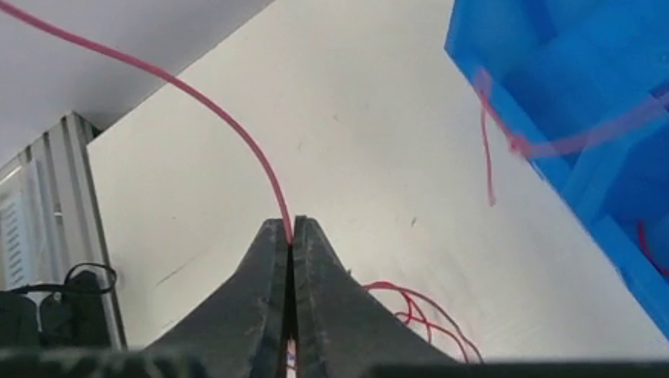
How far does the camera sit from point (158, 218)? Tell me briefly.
Estimated at 618 millimetres.
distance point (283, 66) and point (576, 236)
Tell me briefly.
Best guess: 308 millimetres.
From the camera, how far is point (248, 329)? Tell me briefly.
83 millimetres or so.
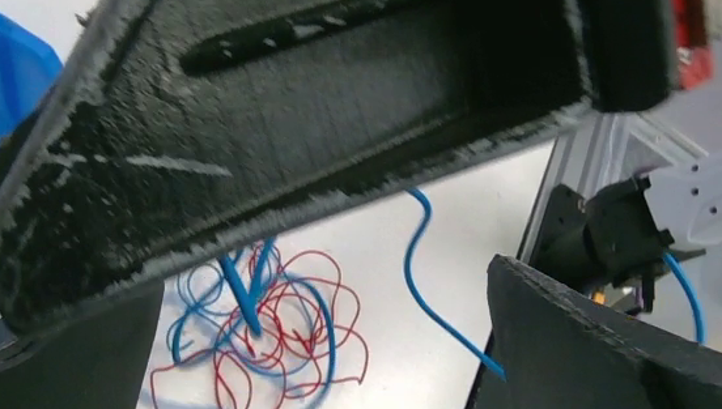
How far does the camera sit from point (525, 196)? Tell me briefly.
Estimated at 617 millimetres.
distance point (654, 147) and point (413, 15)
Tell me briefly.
Best guess: 757 millimetres.
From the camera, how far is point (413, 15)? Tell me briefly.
82 millimetres or so.
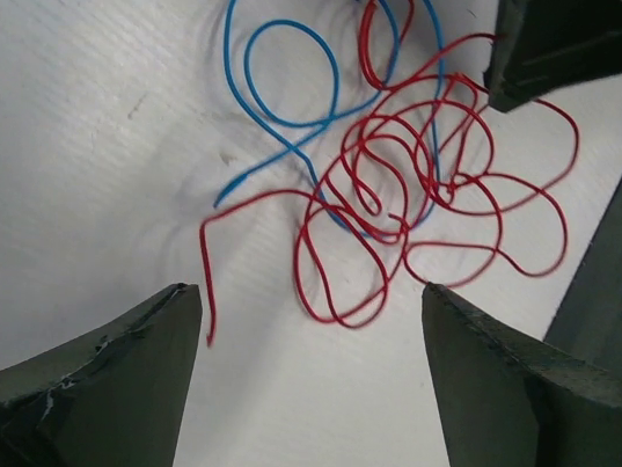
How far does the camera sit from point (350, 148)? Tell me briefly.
Estimated at 216 millimetres.
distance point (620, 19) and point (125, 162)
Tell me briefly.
Best guess: 177 millimetres.
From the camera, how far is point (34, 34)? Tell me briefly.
152 millimetres or so.
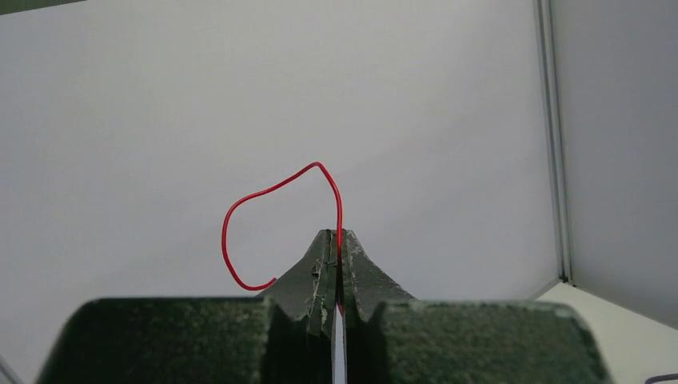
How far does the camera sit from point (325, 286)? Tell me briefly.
Estimated at 85 millimetres.
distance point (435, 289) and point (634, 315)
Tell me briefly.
Best guess: 486 millimetres.
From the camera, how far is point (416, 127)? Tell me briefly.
722 millimetres or so.
